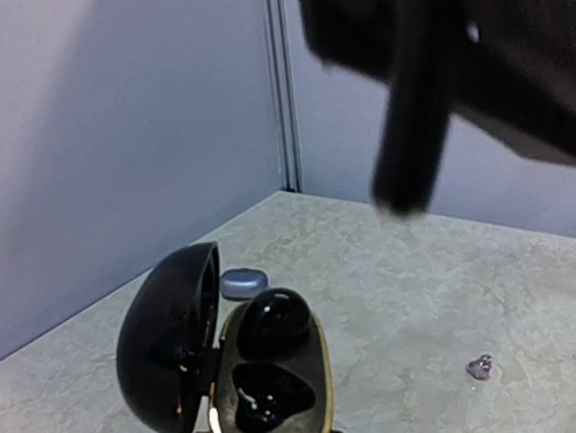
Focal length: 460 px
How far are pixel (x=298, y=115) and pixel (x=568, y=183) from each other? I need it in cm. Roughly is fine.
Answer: Roughly 53 centimetres
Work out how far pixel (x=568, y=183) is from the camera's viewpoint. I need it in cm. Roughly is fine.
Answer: Roughly 66 centimetres
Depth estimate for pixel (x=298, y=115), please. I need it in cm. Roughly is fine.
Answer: Roughly 92 centimetres
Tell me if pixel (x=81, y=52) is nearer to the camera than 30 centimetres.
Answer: Nope
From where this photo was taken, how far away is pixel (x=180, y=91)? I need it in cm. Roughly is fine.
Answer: Roughly 69 centimetres
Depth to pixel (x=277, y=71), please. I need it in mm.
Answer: Roughly 880 millimetres
